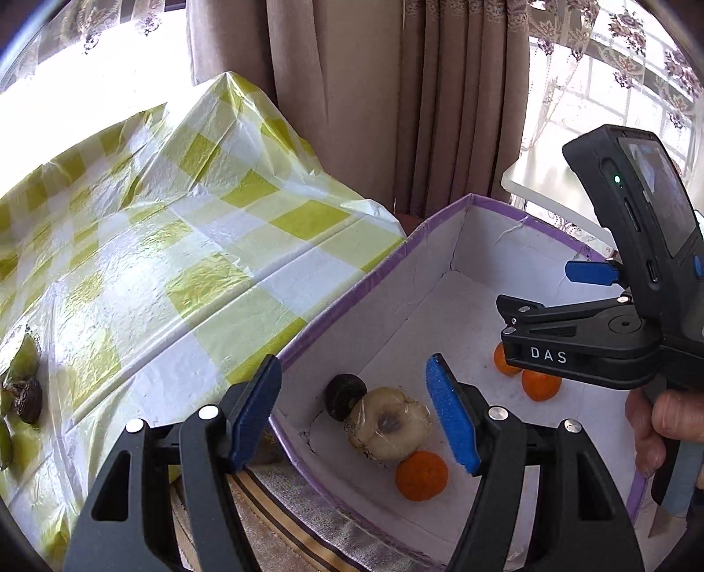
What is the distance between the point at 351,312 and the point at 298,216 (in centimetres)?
12.1

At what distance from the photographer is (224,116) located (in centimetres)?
27.8

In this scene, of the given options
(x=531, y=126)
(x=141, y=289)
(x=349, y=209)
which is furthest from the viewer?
(x=531, y=126)

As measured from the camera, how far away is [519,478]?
4.5 centimetres

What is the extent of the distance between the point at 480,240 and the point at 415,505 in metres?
0.30

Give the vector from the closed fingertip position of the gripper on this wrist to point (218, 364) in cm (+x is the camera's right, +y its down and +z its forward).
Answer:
(-7.4, 0.5, 0.2)

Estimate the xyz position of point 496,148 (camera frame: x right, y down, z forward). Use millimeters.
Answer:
(380, -379, 573)

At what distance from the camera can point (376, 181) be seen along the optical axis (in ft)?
2.51

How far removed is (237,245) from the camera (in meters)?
0.21

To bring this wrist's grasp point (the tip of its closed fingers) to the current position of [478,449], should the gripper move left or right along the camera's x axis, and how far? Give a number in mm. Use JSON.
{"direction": "right", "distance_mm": 36}

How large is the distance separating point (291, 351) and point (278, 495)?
0.269ft

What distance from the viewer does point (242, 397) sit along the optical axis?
8.2 cm

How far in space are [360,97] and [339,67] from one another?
0.11m

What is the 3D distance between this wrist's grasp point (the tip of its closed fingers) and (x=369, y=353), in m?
0.12

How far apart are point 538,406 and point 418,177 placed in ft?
2.39

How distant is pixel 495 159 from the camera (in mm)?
595

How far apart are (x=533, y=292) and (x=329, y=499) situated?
13.05 inches

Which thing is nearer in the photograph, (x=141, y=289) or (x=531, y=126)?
(x=141, y=289)

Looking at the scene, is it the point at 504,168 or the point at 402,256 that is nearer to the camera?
the point at 402,256

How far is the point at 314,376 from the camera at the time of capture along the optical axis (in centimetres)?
17.7

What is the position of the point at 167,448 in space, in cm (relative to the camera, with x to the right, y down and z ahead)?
(-5.7, 4.8, 5.8)

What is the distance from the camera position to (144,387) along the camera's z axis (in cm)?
11.5

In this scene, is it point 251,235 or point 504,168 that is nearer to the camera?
point 251,235

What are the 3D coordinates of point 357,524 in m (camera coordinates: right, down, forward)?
(0.001, 0.092, 0.077)

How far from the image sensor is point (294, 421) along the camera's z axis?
0.18 meters

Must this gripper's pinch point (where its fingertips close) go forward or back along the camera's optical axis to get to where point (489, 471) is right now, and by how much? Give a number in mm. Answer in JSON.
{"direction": "back", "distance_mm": 81}

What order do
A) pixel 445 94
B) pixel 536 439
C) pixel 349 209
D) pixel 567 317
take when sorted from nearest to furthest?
pixel 536 439 → pixel 567 317 → pixel 349 209 → pixel 445 94
